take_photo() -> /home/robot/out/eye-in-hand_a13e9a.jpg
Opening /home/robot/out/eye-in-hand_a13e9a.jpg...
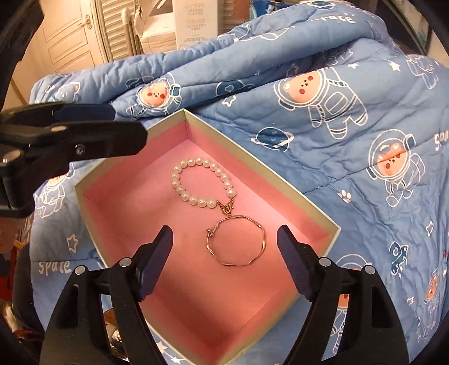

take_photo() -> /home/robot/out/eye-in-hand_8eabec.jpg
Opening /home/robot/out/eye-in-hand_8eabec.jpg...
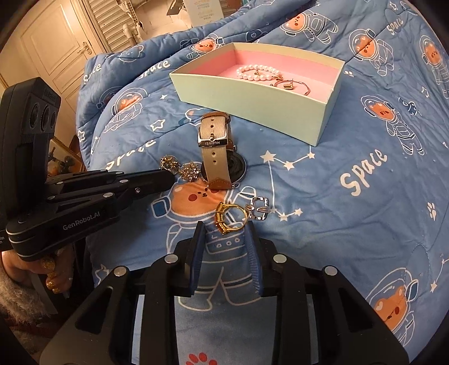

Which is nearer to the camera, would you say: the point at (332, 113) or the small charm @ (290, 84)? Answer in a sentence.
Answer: The point at (332, 113) is in front.
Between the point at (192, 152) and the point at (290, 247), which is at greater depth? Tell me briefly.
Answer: Farther: the point at (192, 152)
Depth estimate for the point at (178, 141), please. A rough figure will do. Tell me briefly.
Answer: 182 mm, roughly.
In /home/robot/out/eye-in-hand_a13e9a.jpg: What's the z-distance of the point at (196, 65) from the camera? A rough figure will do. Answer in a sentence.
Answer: Its depth is about 189 mm.
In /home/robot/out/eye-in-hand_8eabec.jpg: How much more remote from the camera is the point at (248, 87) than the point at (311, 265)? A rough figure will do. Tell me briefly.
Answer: 47 mm more distance.
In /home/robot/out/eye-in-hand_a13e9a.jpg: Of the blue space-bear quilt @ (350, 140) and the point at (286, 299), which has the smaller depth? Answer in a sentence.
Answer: The point at (286, 299) is in front.
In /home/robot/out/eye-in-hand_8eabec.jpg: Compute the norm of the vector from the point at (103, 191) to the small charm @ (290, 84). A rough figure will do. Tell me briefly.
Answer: About 253 mm apart.
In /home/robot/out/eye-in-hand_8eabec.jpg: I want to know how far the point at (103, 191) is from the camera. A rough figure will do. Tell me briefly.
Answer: Around 97 mm.
